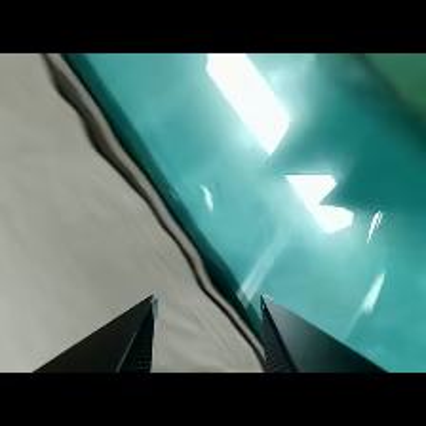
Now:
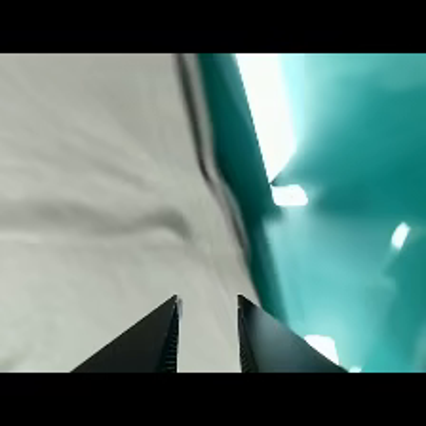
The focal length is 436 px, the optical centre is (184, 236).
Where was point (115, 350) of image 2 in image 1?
on the gripper
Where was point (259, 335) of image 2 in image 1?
on the gripper
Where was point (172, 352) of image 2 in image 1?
on the gripper
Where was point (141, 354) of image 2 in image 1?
on the gripper
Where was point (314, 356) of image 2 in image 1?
on the gripper
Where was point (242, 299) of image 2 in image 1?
on the gripper
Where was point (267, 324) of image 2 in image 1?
on the gripper
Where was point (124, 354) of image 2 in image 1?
on the gripper
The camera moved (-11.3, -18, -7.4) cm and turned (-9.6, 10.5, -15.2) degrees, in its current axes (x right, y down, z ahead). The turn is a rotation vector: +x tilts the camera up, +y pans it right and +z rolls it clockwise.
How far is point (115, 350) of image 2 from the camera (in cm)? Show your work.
Same point in image 1: it moves with the camera, so can't triangulate
Depth by eye ≈ 14.1 cm
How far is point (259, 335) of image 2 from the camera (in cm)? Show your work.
Same point in image 1: it moves with the camera, so can't triangulate
Depth by eye ≈ 15.1 cm
